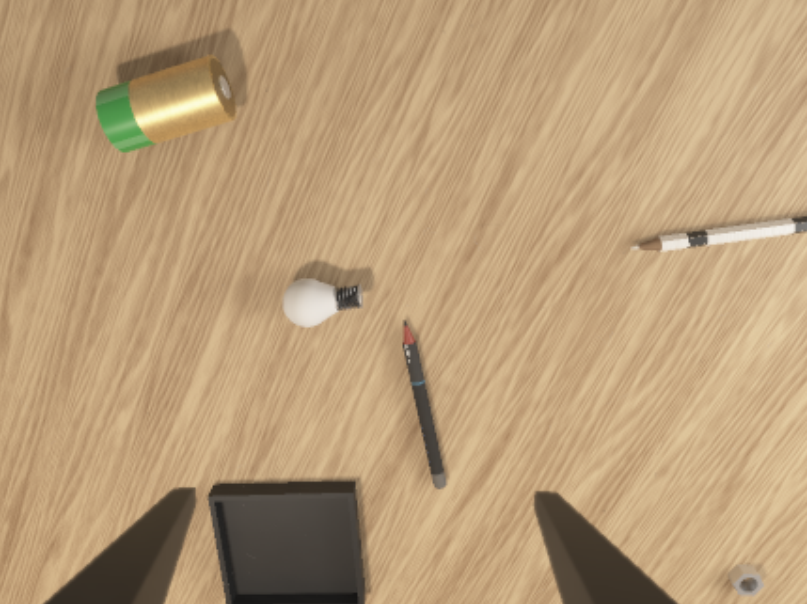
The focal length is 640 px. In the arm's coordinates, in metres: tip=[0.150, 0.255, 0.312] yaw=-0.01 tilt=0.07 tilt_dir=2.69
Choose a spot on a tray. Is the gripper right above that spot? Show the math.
Tray: pixel (288, 544)
Going straight down, the gripper lands at: (392, 246)
Offset right in the image: about -0.064 m
Offset up in the image: about -0.201 m
Image right, in the arm's axes = (cos(yaw), sin(yaw)) = (cos(-0.01), sin(-0.01)) = (1.000, -0.010)
Image up, in the arm's axes = (-sin(yaw), cos(yaw)) = (0.010, 1.000)
Move = offset right * image right + offset up * image up = -0.064 * (1.000, -0.010) + (-0.201) * (0.010, 1.000) = (-0.066, -0.200) m
New position = tip + move = (0.150, 0.255) + (-0.066, -0.200) = (0.084, 0.055) m
Length of the move = sqrt((-0.066)^2 + (-0.200)^2) = 0.211 m
Lined up (within 0.02 m)? 0.211 >= 0.02, so no
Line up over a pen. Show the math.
Pen: pixel (424, 407)
Going straight down, the gripper lands at: (392, 246)
Offset right in the image: about 0.020 m
Offset up in the image: about -0.095 m
Image right, in the arm's axes = (cos(yaw), sin(yaw)) = (cos(-0.01), sin(-0.01)) = (1.000, -0.010)
Image up, in the arm's axes = (-sin(yaw), cos(yaw)) = (0.010, 1.000)
Move = offset right * image right + offset up * image up = 0.020 * (1.000, -0.010) + (-0.095) * (0.010, 1.000) = (0.019, -0.095) m
New position = tip + move = (0.150, 0.255) + (0.019, -0.095) = (0.169, 0.160) m
Length of the move = sqrt(0.019^2 + (-0.095)^2) = 0.097 m
Lined up before moving (within 0.02 m)? 0.097 >= 0.02, so no
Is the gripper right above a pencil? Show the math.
Pencil: pixel (747, 232)
Going straight down, the gripper lands at: (392, 246)
Offset right in the image: about 0.184 m
Offset up in the image: about 0.014 m
Image right, in the arm's axes = (cos(yaw), sin(yaw)) = (cos(-0.01), sin(-0.01)) = (1.000, -0.010)
Image up, in the arm's axes = (-sin(yaw), cos(yaw)) = (0.010, 1.000)
Move = offset right * image right + offset up * image up = 0.184 * (1.000, -0.010) + 0.014 * (0.010, 1.000) = (0.184, 0.012) m
New position = tip + move = (0.150, 0.255) + (0.184, 0.012) = (0.334, 0.267) m
Length of the move = sqrt(0.184^2 + 0.012^2) = 0.184 m
Lined up (within 0.02 m)? 0.184 >= 0.02, so no
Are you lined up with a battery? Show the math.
Battery: pixel (166, 104)
Going straight down, the gripper lands at: (392, 246)
Offset right in the image: about -0.111 m
Offset up in the image: about 0.076 m
Image right, in the arm's axes = (cos(yaw), sin(yaw)) = (cos(-0.01), sin(-0.01)) = (1.000, -0.010)
Image up, in the arm's axes = (-sin(yaw), cos(yaw)) = (0.010, 1.000)
Move = offset right * image right + offset up * image up = -0.111 * (1.000, -0.010) + 0.076 * (0.010, 1.000) = (-0.110, 0.077) m
New position = tip + move = (0.150, 0.255) + (-0.110, 0.077) = (0.040, 0.332) m
Length of the move = sqrt((-0.110)^2 + 0.077^2) = 0.134 m
Lined up (within 0.02 m)? 0.134 >= 0.02, so no
